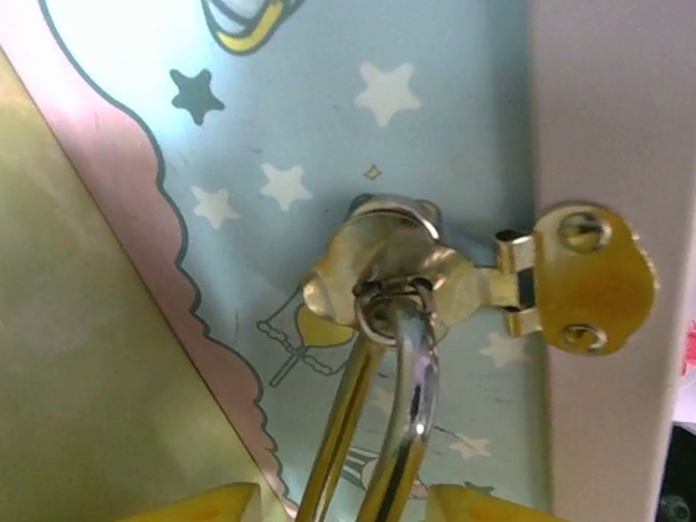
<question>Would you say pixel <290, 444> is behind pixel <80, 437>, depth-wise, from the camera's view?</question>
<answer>yes</answer>
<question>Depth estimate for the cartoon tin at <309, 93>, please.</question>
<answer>about 6.3 cm</answer>
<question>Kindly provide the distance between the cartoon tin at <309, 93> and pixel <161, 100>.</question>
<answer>about 1.9 cm</answer>
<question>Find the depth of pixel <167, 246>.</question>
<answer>about 8.5 cm</answer>
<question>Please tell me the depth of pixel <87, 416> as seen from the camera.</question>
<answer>about 8.0 cm</answer>
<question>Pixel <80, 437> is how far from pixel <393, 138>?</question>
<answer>about 5.9 cm</answer>
